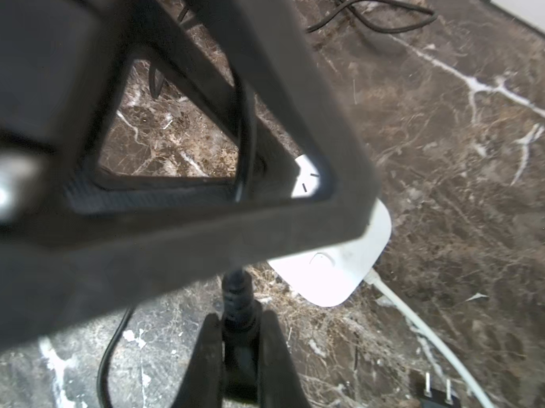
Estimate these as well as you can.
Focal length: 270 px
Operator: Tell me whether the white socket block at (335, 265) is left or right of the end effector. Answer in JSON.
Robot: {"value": "right"}
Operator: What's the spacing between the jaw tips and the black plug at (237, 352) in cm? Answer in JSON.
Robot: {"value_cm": 1.5}
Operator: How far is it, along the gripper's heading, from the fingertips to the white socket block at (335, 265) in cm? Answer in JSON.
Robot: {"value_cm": 9.6}
